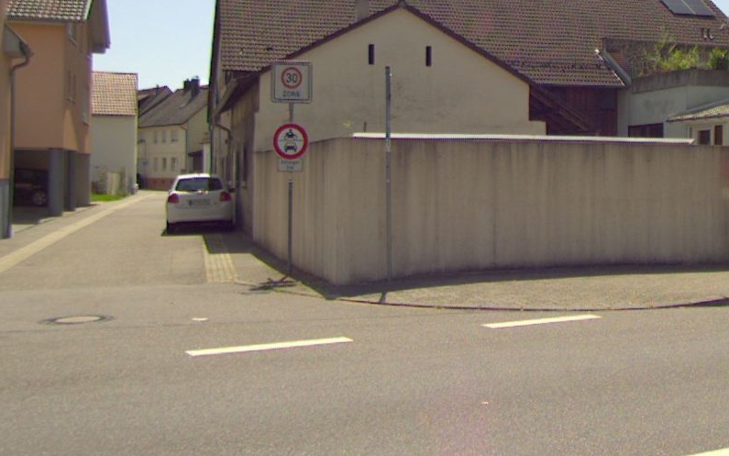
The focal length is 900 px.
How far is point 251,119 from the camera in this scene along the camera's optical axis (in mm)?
21439

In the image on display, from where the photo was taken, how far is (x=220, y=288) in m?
12.6

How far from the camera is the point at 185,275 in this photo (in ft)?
48.1

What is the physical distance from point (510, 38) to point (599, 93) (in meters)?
4.17

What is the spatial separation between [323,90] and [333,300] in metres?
11.4

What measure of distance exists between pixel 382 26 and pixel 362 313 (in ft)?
42.9

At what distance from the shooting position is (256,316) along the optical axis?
392 inches

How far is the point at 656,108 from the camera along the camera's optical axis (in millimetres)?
31365

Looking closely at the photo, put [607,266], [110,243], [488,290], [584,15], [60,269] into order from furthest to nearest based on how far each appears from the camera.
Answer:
[584,15]
[110,243]
[60,269]
[607,266]
[488,290]

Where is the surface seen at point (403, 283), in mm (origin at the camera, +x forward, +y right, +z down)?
(12078, 543, 694)

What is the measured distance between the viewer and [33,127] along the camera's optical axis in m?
34.4

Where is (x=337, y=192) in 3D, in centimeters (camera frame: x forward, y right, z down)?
(1304, -35, -50)

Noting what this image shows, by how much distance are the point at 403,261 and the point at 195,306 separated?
11.8ft

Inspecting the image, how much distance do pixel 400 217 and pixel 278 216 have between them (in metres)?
4.68

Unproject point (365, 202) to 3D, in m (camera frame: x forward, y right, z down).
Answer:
(13.13, 0.04, -0.37)

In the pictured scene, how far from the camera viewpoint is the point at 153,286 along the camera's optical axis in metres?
12.9

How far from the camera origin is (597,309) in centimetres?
976

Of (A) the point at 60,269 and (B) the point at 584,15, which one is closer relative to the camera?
(A) the point at 60,269

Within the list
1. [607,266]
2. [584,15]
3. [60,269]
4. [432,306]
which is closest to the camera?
[432,306]

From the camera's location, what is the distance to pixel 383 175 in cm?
1301

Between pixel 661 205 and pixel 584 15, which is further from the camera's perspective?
pixel 584 15

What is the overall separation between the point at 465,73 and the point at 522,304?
1283 centimetres

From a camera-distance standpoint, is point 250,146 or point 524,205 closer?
point 524,205
